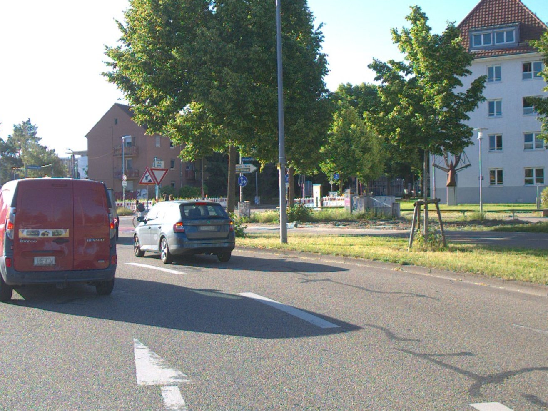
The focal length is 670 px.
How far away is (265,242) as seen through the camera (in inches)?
769

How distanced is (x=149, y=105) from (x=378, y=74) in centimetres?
1027

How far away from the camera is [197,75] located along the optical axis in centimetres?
2146

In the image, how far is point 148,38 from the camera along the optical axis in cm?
2219

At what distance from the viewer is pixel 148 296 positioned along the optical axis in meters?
10.3

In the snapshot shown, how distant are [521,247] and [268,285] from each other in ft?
26.6

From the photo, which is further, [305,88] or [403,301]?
[305,88]

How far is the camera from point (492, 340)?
283 inches

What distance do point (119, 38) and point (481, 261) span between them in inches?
633

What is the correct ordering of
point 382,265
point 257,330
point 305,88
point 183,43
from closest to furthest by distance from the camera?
point 257,330
point 382,265
point 183,43
point 305,88

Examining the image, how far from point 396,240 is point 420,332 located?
11.6 meters

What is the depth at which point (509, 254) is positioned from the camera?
15337 mm

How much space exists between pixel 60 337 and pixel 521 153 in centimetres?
5344

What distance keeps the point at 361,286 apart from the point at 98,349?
547 centimetres

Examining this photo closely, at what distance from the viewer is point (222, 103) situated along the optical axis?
70.3 ft

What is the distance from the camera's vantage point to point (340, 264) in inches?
582

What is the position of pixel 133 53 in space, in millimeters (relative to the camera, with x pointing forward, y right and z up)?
(24239, -5129, 5305)

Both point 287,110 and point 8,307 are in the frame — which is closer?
point 8,307

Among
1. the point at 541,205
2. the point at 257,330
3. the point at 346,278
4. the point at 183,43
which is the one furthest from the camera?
the point at 541,205

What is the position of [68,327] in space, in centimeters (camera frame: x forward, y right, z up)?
(778, -241, -137)

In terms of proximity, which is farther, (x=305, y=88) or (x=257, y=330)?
(x=305, y=88)

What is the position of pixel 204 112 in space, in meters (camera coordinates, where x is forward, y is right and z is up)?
(24.61, -2.56, 3.28)

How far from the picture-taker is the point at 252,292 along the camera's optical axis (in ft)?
34.6
